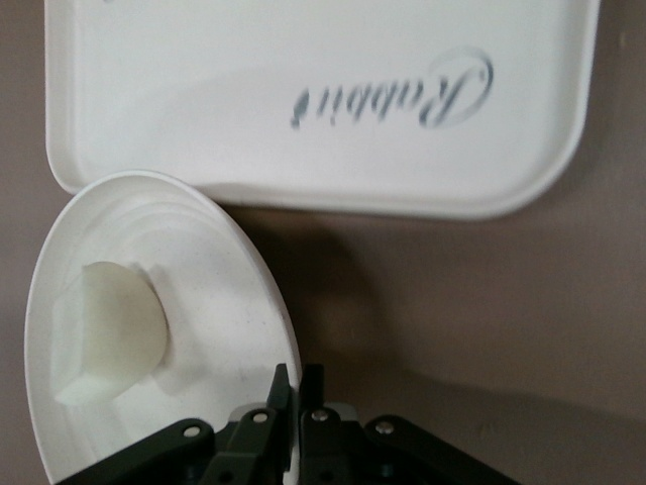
dist the bun near column 106, row 333 to the plate near column 227, row 293? (Unit: centimetres)
5.1

Judging by depth only, is the plate near column 227, row 293 nearer to the viewer than pixel column 264, row 287?
No

Checking: how far is the tray near column 202, row 141 from my camera right now? (Unit: centimetres)
20.7

